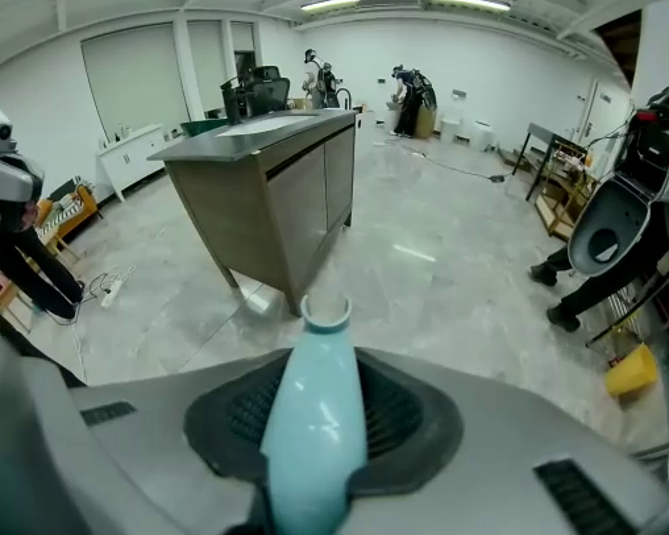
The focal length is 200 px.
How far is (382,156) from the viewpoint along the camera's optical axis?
2.416 meters

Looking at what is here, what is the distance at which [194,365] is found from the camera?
0.748 metres

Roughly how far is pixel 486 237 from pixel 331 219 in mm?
1226

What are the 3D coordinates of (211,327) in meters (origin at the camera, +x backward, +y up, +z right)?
(-0.876, -0.305, -0.602)

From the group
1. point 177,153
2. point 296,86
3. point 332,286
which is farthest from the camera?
point 296,86

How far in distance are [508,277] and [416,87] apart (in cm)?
342.5

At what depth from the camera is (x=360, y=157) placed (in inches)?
92.98

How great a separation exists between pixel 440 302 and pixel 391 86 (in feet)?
15.623

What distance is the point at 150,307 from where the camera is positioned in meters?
0.914

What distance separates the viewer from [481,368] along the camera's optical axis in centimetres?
73.7

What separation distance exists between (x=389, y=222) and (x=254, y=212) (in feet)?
3.691

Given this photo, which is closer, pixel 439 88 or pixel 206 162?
pixel 206 162

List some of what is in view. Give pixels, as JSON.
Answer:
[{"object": "pale teal handle", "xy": [315, 430]}]

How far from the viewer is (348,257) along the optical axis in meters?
1.186

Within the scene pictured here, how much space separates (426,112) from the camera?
2.953 metres

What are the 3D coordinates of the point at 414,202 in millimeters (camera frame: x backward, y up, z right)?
(-1619, 560, 700)

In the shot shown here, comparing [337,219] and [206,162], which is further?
[337,219]

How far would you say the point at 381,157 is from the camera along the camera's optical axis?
2377 millimetres
